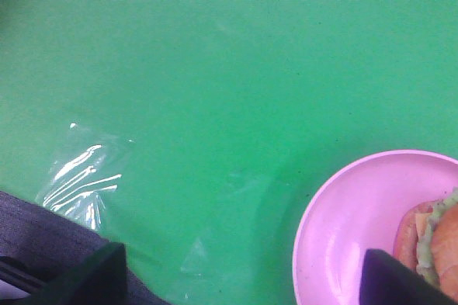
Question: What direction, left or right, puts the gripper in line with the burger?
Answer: right

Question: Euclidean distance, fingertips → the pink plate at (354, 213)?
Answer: roughly 243 mm

